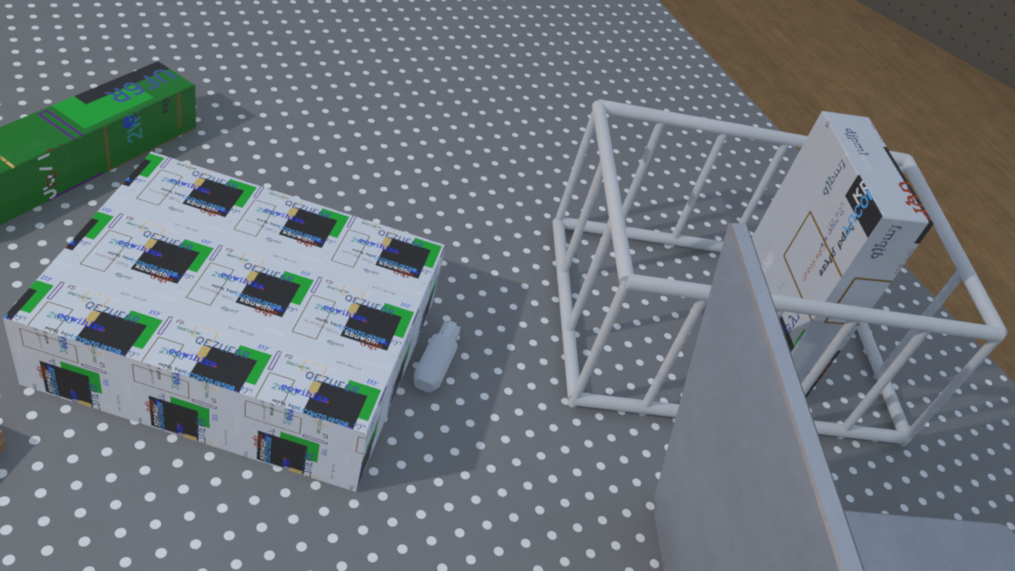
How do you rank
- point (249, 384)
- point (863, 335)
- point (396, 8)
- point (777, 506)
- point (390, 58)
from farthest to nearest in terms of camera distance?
point (396, 8) > point (390, 58) > point (863, 335) > point (249, 384) > point (777, 506)

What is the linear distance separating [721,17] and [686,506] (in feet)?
9.286

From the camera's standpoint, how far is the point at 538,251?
2.276 feet

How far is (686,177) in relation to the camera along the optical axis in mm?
804

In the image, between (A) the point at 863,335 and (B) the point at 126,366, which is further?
(A) the point at 863,335

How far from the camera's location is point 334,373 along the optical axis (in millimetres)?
498

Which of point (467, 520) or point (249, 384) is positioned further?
point (467, 520)

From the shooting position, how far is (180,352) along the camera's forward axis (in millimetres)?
486

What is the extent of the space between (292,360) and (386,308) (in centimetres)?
6.7

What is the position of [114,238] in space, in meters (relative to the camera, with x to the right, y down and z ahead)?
(-0.228, -0.028, 0.532)

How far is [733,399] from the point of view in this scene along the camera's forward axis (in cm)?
38.9

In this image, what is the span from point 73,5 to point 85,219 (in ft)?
0.892

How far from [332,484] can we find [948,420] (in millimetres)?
443

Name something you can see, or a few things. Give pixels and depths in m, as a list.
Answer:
- box (230, 318): 0.509 m

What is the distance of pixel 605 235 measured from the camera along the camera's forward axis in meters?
0.567

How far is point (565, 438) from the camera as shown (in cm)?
57.6

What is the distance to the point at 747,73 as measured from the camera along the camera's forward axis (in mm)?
2815

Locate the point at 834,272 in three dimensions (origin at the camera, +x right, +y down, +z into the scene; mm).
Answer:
(198, -8, 555)
